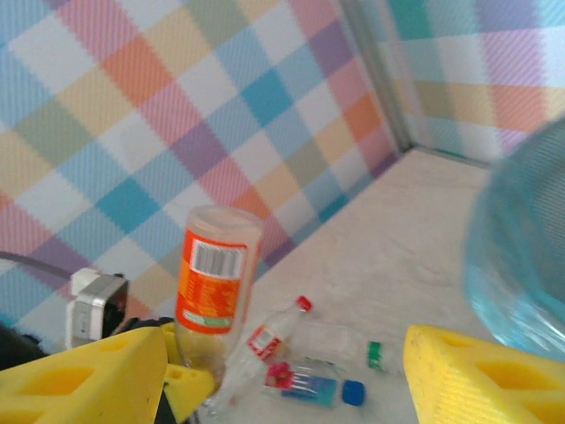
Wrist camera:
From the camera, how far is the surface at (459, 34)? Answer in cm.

about 55.3 cm

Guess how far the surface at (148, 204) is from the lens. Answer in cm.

about 68.2 cm

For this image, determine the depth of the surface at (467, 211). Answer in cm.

about 61.7 cm

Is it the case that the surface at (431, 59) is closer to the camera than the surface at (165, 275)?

yes

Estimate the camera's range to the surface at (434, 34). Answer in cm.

about 59.2 cm

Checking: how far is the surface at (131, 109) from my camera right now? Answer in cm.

about 61.0 cm

